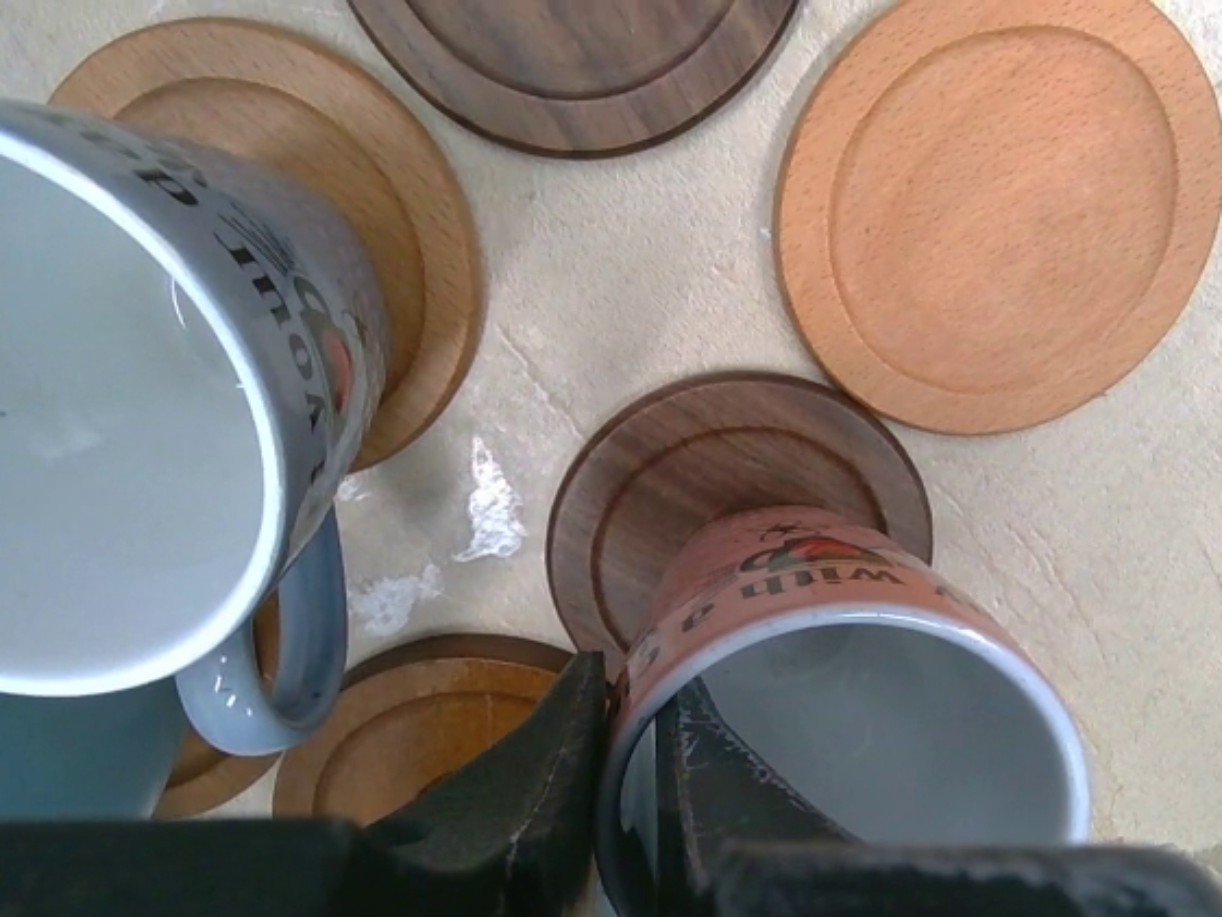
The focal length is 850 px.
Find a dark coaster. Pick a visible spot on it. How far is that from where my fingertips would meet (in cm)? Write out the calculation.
Where the fingertips would meet: at (634, 673), depth ≈ 14.8 cm
Dark coaster: at (713, 467), depth ≈ 18.9 cm
Forward = object depth - fingertip depth = 18.9 - 14.8 = 4.1 cm
Right of the fingertips ≈ 1.5 cm
Down from the fingertips ≈ -3.9 cm
Total distance = sqrt(forward^2 + right^2 + down^2) = sqrt(4.1^2 + 1.5^2 + (-3.9)^2) = 5.9 cm
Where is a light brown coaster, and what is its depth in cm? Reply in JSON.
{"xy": [399, 240], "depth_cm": 16.8}
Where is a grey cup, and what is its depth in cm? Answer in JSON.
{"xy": [127, 414], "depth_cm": 14.8}
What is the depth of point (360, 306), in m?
0.14
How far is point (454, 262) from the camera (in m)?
0.17
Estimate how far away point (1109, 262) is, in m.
0.17
